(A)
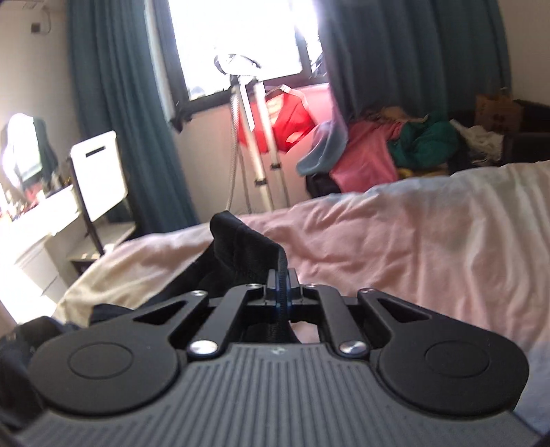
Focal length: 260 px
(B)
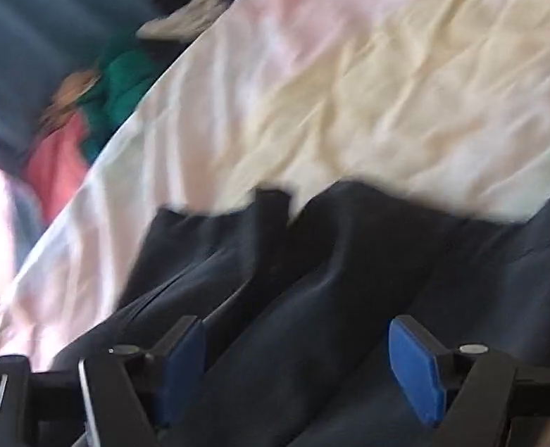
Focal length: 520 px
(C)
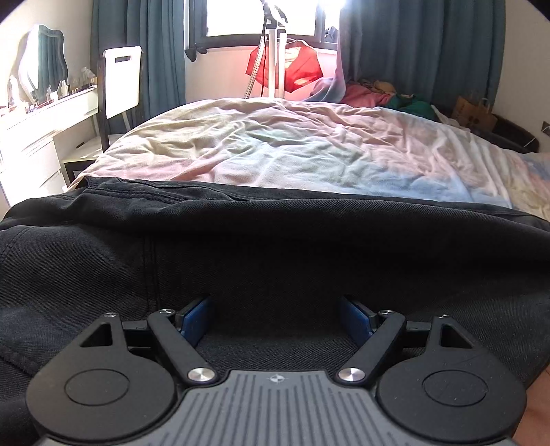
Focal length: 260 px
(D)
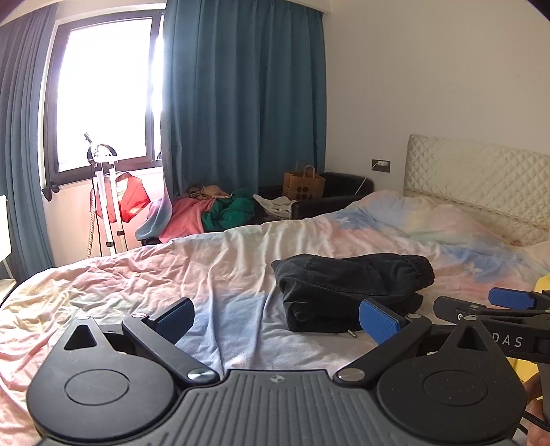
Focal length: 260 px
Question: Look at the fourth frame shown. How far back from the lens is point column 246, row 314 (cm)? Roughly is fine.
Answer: 57 centimeters.

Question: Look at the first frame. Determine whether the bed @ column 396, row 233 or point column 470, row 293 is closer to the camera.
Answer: Point column 470, row 293.

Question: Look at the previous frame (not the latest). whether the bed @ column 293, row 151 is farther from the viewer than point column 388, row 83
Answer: No.

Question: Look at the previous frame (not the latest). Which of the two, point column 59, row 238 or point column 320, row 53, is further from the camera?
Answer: Point column 320, row 53.

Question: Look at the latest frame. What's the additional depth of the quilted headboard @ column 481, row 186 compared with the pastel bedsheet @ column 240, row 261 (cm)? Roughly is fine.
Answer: 23 centimeters.

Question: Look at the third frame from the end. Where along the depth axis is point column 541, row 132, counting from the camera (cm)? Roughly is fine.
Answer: 26 centimeters.

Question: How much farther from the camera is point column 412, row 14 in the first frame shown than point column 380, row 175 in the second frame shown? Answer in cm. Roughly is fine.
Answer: 61 centimeters.

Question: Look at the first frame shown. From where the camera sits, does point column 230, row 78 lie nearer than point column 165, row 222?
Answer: Yes.

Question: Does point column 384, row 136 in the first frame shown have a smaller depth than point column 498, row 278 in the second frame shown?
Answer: No.

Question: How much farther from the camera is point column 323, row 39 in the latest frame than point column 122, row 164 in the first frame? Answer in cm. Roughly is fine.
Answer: 58 centimeters.

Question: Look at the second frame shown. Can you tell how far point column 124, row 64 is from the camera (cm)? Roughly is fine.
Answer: 120 centimeters.

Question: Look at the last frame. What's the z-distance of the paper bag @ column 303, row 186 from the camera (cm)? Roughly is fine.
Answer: 192 centimeters.

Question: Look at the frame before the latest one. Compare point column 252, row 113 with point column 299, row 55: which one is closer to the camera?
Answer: Point column 252, row 113.

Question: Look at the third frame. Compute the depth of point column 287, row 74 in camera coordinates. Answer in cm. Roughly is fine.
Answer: 121 centimeters.

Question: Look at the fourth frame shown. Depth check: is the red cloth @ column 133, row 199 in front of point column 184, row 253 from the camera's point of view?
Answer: No.

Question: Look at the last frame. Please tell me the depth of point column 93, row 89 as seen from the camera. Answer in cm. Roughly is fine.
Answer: 130 centimeters.

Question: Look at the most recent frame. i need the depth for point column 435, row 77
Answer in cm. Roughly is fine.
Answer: 112 centimeters.

